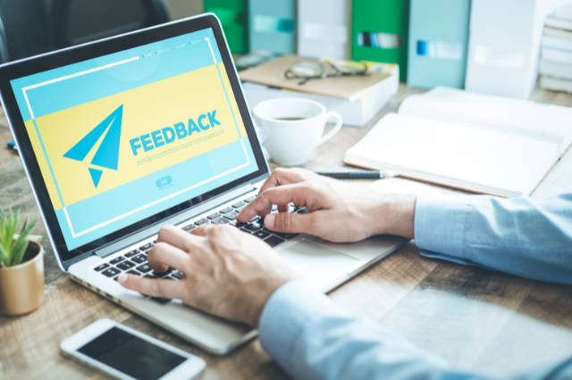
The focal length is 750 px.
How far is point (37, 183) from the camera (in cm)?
76.2
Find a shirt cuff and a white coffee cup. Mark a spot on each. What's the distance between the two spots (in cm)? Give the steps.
Shirt cuff: at (290, 318), depth ≈ 68.8 cm
White coffee cup: at (293, 128), depth ≈ 97.1 cm
Offset in the image plane ≈ 19.9 cm
Depth offset = 97.1 - 68.8 = 28.3 cm
Straight-line distance = √(offset in the image plane² + depth offset²) = √(19.9² + 28.3²) = 34.6 cm
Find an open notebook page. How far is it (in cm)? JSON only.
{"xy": [455, 154], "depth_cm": 100.0}
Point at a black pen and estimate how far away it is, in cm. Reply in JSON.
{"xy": [357, 175], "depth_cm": 96.9}
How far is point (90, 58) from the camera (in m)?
0.81
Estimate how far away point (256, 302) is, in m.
0.71
